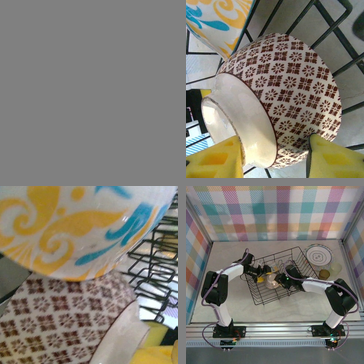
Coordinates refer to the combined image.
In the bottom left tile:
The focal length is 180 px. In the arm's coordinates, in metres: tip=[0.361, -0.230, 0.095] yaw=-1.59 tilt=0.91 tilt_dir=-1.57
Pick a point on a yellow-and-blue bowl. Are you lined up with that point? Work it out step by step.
Yellow-and-blue bowl: at (65, 218)
Spot straight below the gripper: (4, 303)
Error right in the image ~ -0.010 m (measured in the arm's xy plane; from this camera angle, the point appears right of the landing spot)
Error up in the image ~ 0.065 m
Image right, in the arm's axes = (cos(yaw), sin(yaw)) = (cos(-1.59), sin(-1.59)) = (-0.019, -1.000)
Image up, in the arm's axes = (-sin(yaw), cos(yaw)) = (1.000, -0.019)
Move = error right * image right + error up * image up = -0.010 * (-0.019, -1.000) + 0.065 * (1.000, -0.019) = (0.065, 0.009) m
New position = tip + move = (0.361, -0.230) + (0.065, 0.009) = (0.426, -0.221) m
Length of the move = sqrt(0.065**2 + 0.009**2) = 0.066 m
Lined up (within 0.02 m)? 0.066 >= 0.02, so no
